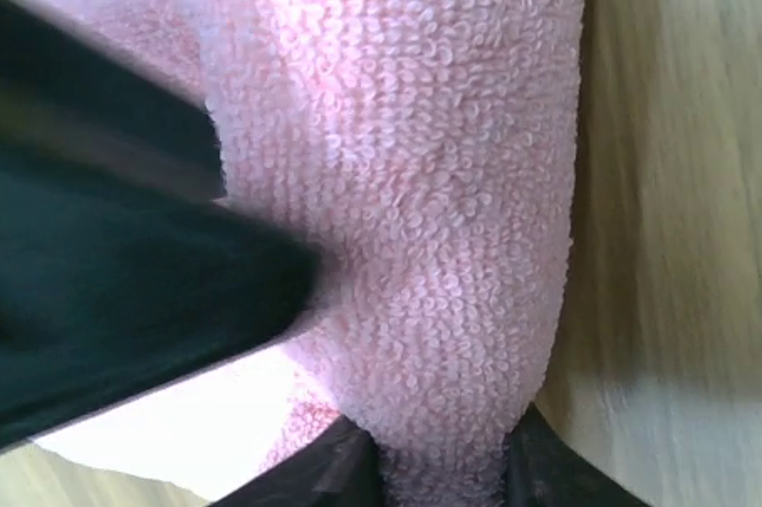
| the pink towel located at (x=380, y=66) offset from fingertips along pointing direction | 1 centimeter |
